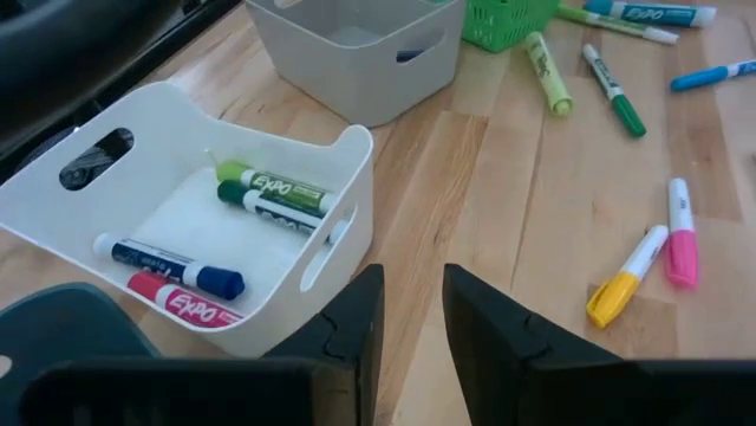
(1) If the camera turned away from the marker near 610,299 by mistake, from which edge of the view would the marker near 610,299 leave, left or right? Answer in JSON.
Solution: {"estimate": "right"}
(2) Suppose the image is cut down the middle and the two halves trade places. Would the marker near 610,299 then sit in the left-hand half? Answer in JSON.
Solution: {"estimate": "yes"}
